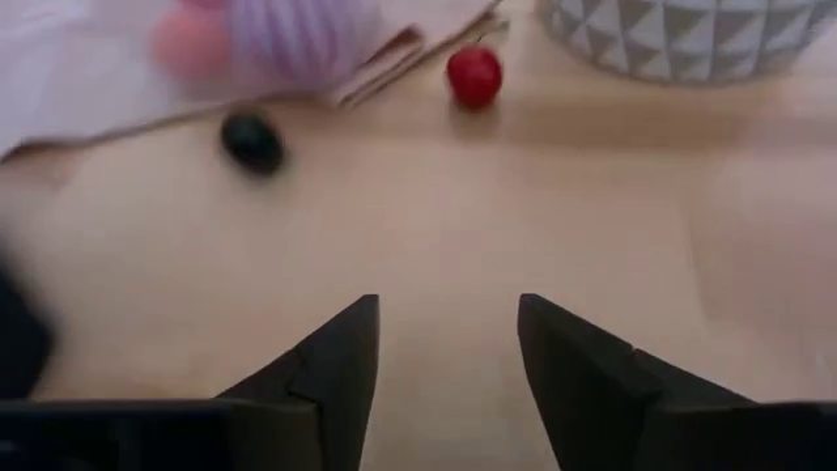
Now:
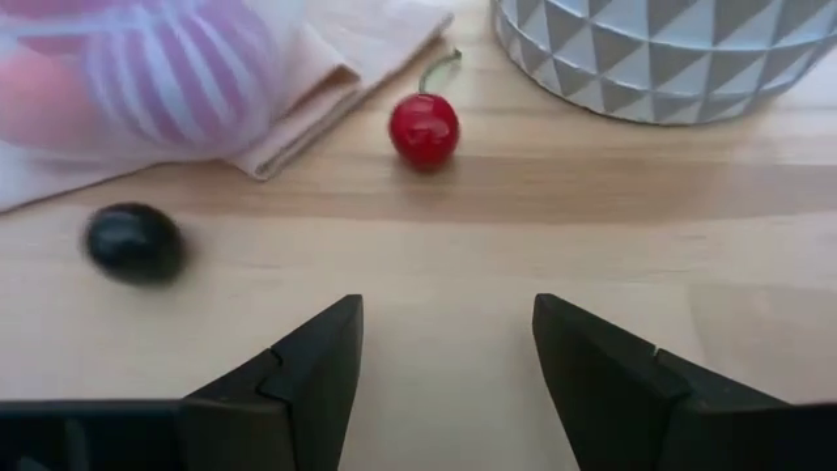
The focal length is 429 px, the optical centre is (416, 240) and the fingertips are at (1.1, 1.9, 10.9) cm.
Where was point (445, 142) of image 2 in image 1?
[491, 85]
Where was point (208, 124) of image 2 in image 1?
[312, 62]
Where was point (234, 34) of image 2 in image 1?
out of view
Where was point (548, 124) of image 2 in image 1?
[580, 82]
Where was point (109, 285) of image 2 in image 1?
[228, 177]
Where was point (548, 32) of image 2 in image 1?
[582, 1]
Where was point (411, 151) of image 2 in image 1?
[462, 91]
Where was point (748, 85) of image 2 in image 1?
[752, 44]
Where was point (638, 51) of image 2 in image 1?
[653, 11]
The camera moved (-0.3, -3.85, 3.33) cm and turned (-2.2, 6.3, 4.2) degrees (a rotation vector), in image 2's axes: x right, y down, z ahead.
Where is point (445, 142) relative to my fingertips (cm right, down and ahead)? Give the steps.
Same point in image 1: (491, 85)
Lens distortion: small
Without the rotation = (491, 85) rotated by (2.2, -6.3, -4.2) degrees = (432, 65)
Parallax in y = 65 - 142 = -77 px
Pixels from centre = 65 - 240 = -175 px
Depth = (focal length * move down - pixels from centre * move ahead) / parallax = (429 * (-3.85) - (-175) * 3.33) / (-77) = (-1651.65 - (-582.75)) / (-77) = -1068.9 / (-77) = 13.9 cm
Right of the camera = (x - centre x) * depth / focal length = (445 - 416) * 13.9 / 429 = 0.9 cm
Down from the camera = (y - centre y) * depth / focal length = (142 - 240) * 13.9 / 429 = -3.2 cm
From the fingertips = (right, down, depth) - fingertips = (0.9, -3.2, 13.9) - (1.1, 1.9, 10.9) = (-0.2, -5.1, 3.0) cm
Between the fingers? no
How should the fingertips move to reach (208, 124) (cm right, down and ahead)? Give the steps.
Same point in image 1: (312, 62)
Lens distortion: small
Without the rotation = (312, 62) rotated by (2.2, -6.3, -4.2) degrees = (244, 46)
Parallax in y = 46 - 124 = -78 px
Pixels from centre = 46 - 240 = -194 px
Depth = (focal length * move down - pixels from centre * move ahead) / parallax = (429 * (-3.85) - (-194) * 3.33) / (-78) = (-1651.65 - (-646.02)) / (-78) = -1005.63 / (-78) = 12.9 cm
Right of the camera = (x - centre x) * depth / focal length = (208 - 416) * 12.9 / 429 = -6.3 cm
Down from the camera = (y - centre y) * depth / focal length = (124 - 240) * 12.9 / 429 = -3.5 cm
From the fingertips = (right, down, depth) - fingertips = (-6.3, -3.5, 12.9) - (1.1, 1.9, 10.9) = (-7.4, -5.4, 2.0) cm
Between the fingers? no
